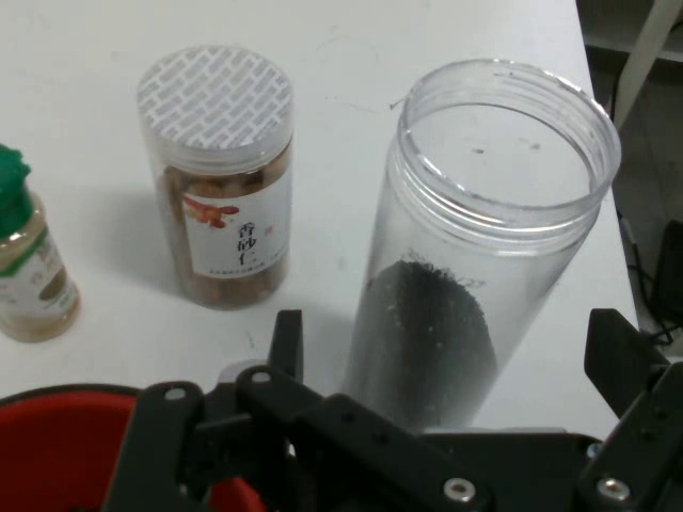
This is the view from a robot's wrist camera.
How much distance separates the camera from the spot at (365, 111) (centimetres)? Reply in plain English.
44.5 cm or so.
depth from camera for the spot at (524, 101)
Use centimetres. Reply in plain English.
Maybe 20.0 cm.
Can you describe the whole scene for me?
A white table holds a small bottle with a green cap, a clear jar of brown pieces with a Chinese label, and a tall open container with dark material in it. A black gripper reaches in from the bottom, next to a red round container with a dark rim. Beyond the table's right edge, some dark cables are visible near the floor.
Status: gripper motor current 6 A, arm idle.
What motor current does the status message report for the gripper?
The gripper motor current is reported as 6 A.
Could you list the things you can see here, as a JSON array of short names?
["green-capped bottle", "labelled jar with patterned lid", "open clear container with dark contents", "red round container", "black gripper", "white table", "cables"]
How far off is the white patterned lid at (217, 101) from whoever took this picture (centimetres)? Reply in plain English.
Maybe 26.6 cm.
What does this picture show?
A black robotic gripper is in front of a white table holding a green-capped bottle, a labelled jar and an open clear container with something dark inside.
